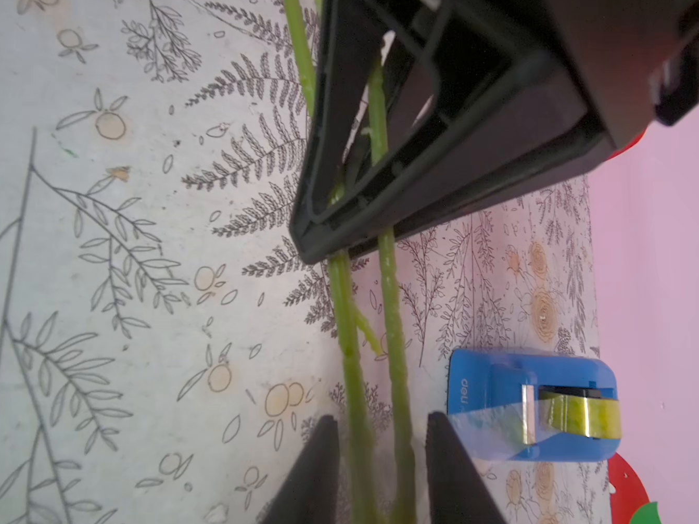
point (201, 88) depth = 0.140 m
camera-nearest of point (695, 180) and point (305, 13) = point (305, 13)
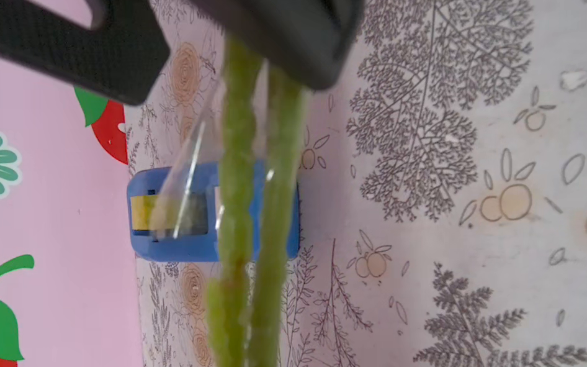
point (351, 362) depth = 0.194 m
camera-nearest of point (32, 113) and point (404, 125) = point (404, 125)
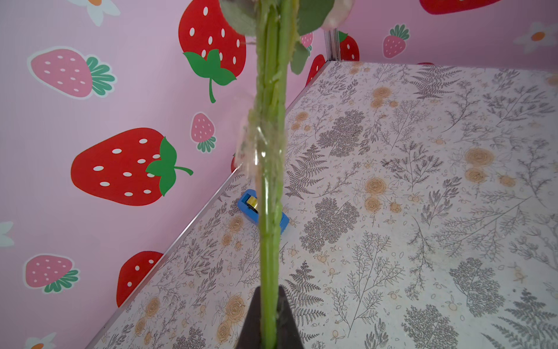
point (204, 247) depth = 0.474 m
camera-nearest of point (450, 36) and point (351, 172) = point (351, 172)
